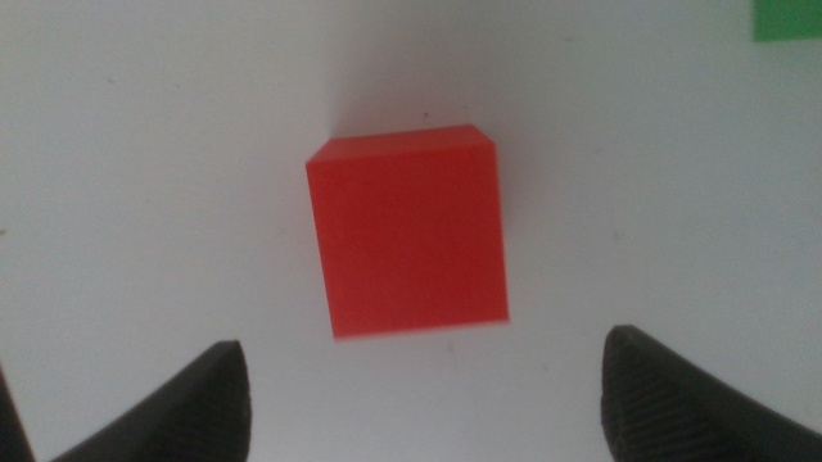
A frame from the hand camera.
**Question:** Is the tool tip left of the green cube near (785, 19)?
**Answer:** yes

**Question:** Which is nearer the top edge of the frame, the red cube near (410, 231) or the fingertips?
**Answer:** the red cube near (410, 231)

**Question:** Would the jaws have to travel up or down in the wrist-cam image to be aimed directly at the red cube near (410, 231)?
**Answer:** up

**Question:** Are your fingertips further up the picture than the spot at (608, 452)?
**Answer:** yes

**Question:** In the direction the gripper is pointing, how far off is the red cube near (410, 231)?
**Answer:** 34 millimetres

